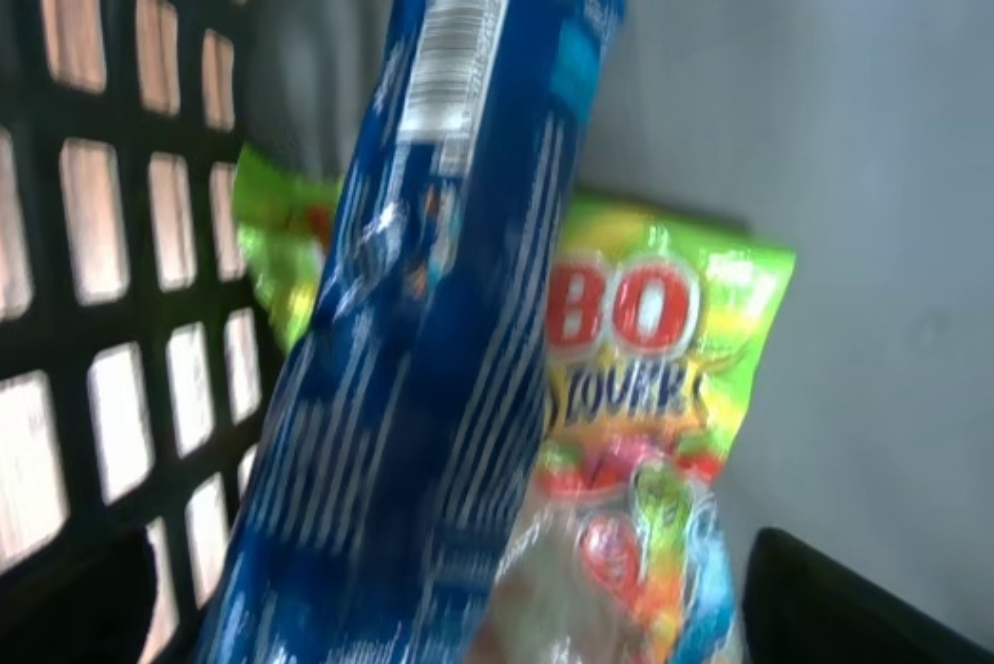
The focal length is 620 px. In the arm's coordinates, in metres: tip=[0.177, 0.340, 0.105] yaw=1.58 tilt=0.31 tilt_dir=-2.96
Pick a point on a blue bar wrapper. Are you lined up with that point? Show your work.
Blue bar wrapper: at (405, 415)
Going straight down, the gripper lands at: (445, 505)
Gap right in the image: about -0.008 m
Gap up in the image: about 0.018 m
Image right, in the arm's axes = (cos(yaw), sin(yaw)) = (cos(1.58), sin(1.58)) = (-0.009, 1.000)
Image up, in the arm's axes = (-sin(yaw), cos(yaw)) = (-1.000, -0.009)
Move = gap right * image right + gap up * image up = -0.008 * (-0.009, 1.000) + 0.018 * (-1.000, -0.009) = (-0.018, -0.008) m
Goal = tip + move = (0.177, 0.340) + (-0.018, -0.008) = (0.159, 0.332) m
Length of the move = sqrt((-0.018)^2 + (-0.008)^2) = 0.01970 m
Lined up (within 0.02 m)? 0.01970 < 0.02, so yes
